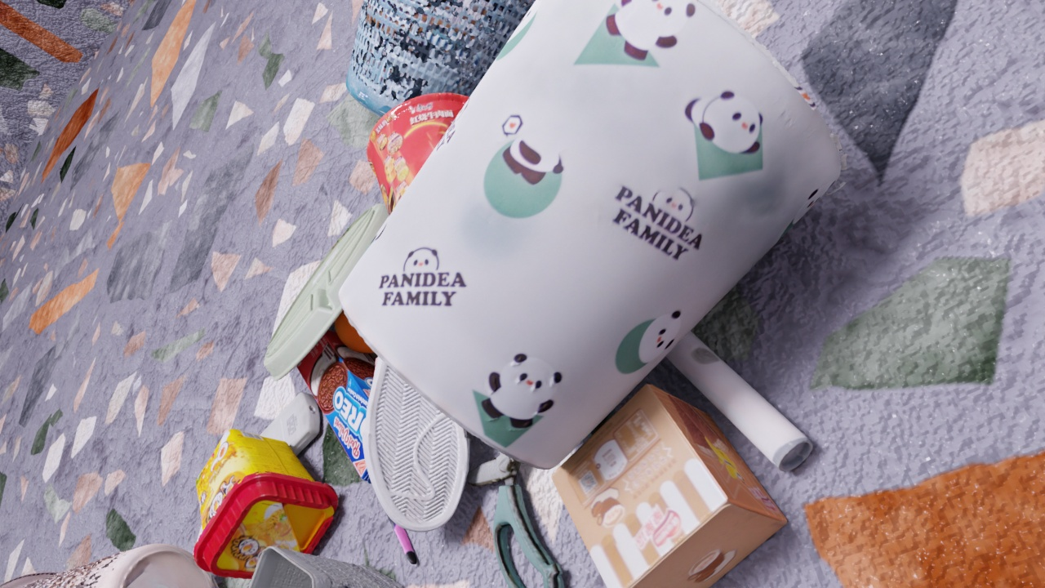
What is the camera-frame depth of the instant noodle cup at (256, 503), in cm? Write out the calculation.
Opposite edges: (237, 429), (237, 577)
Physical size across the view: about 15.0 cm
Apparent size = 577 - 429 = 148 px
Focal length: about 750 px
Distance = focal length * physical size / apparent size = 750 * 15.0 / 148 = 76.0 cm
